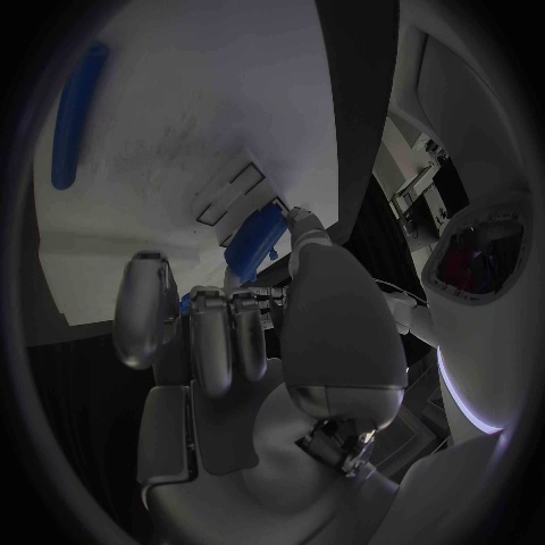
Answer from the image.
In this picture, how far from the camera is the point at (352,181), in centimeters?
19.0cm
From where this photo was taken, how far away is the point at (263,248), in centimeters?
12.8cm
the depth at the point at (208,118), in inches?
2.5in
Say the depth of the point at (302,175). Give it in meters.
0.139m
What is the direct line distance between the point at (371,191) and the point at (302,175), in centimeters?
137.2cm
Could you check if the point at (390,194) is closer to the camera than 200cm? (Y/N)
Y
